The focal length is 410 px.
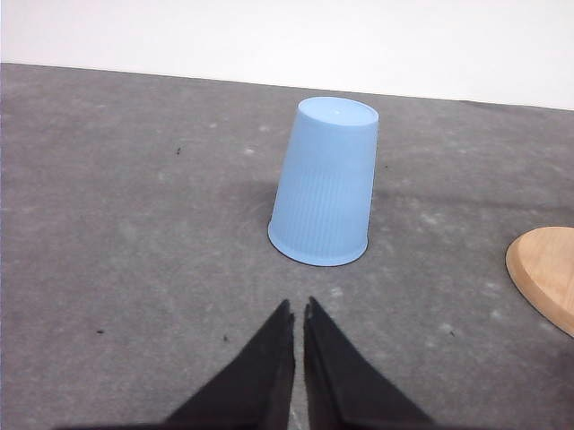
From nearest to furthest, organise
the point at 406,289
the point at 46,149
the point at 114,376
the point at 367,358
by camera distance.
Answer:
1. the point at 114,376
2. the point at 367,358
3. the point at 406,289
4. the point at 46,149

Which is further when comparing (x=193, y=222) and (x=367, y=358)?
(x=193, y=222)

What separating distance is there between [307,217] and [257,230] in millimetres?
62

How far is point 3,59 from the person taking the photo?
0.640 meters

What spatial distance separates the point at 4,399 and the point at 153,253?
0.418 feet

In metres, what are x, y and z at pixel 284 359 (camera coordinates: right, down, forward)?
(-0.003, 0.033, 0.093)

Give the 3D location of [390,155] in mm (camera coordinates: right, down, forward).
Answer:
(114, -73, 506)

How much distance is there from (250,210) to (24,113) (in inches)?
12.97

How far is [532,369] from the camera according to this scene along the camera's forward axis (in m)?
0.254

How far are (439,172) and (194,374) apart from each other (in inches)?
14.36

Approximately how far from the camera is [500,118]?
2.221 ft

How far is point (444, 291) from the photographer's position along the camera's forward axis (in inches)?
12.05

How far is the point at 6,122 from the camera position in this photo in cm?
46.4

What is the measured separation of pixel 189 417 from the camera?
70 mm

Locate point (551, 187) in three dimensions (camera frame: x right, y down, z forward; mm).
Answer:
(293, -31, 476)

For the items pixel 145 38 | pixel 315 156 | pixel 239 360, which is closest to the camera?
pixel 239 360

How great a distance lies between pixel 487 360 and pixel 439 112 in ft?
1.654

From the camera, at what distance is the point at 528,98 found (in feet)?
2.431

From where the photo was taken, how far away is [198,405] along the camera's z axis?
2.90 inches

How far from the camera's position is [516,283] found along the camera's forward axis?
319 mm

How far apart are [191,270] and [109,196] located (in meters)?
0.126

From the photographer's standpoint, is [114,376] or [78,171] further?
[78,171]

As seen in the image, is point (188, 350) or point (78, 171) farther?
point (78, 171)
